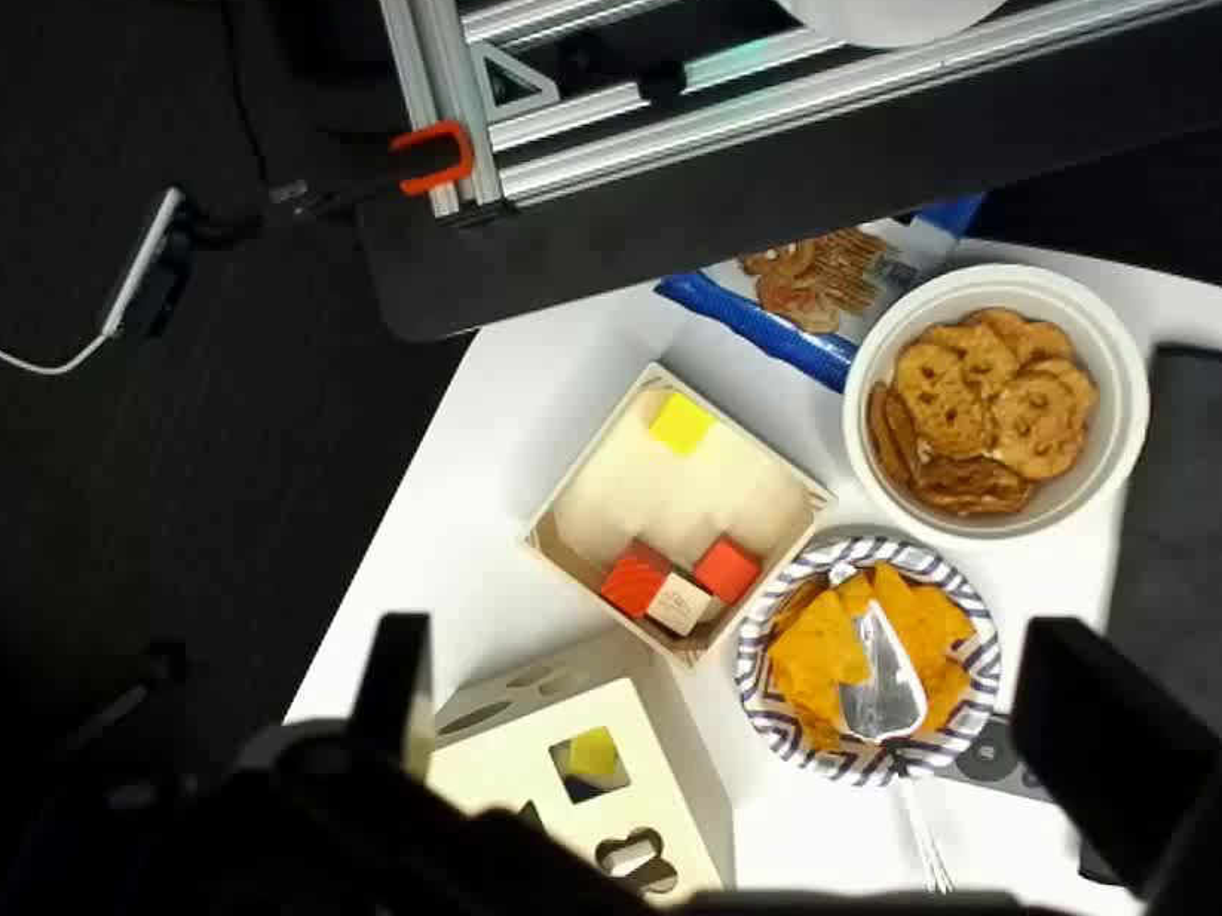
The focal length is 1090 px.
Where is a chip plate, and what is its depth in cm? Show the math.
Pixel: (980, 649)
Edges: (787, 565), (952, 765)
Span in the image = √((952 - 787)² + (765 - 565)²) = 259 px
True span ≈ 15.5 cm
Depth = focal length × true span / span in the image = 1090 × 15.5 / 259 = 65.2 cm
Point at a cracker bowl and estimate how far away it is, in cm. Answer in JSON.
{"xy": [1121, 404], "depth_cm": 58.9}
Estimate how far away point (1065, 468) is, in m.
0.615
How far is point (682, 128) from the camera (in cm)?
58.8
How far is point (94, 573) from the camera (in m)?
1.588
